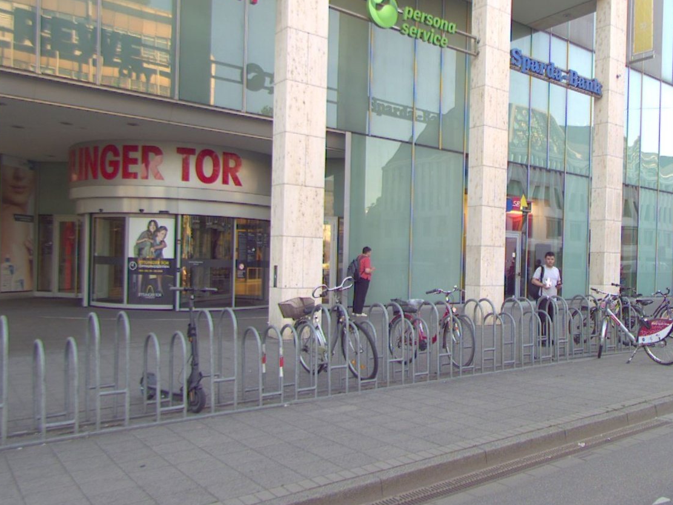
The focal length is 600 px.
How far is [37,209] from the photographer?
68.1 ft

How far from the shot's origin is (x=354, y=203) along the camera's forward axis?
15.8 m

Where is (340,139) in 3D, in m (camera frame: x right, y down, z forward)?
(0.14, -2.86, 15.94)

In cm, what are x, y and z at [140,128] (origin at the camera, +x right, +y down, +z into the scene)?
(-443, -273, 1467)

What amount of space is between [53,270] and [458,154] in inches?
521

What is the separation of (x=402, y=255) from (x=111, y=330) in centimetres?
788

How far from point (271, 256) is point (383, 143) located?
243 inches

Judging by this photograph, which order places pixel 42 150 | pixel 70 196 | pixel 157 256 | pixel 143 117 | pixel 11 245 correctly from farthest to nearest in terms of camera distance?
pixel 11 245 > pixel 42 150 > pixel 70 196 > pixel 157 256 > pixel 143 117

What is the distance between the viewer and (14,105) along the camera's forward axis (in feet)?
42.8

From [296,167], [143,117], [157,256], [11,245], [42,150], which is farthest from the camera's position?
[11,245]

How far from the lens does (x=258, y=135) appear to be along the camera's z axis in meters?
14.9

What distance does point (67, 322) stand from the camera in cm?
1267

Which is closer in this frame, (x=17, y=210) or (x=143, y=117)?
(x=143, y=117)

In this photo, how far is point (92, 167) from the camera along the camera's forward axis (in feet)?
53.3

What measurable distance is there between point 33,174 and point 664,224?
23733 mm

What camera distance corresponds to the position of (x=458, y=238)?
17.8 metres

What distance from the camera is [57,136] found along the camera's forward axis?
16195mm

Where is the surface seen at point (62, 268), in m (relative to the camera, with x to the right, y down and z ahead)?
(-9.07, 0.55, 21.68)

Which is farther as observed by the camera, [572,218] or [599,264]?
[572,218]

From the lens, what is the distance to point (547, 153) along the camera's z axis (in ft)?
65.4

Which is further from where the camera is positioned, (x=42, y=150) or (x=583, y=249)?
(x=583, y=249)

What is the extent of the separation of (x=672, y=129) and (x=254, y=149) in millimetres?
18598

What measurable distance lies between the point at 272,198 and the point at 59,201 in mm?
11805
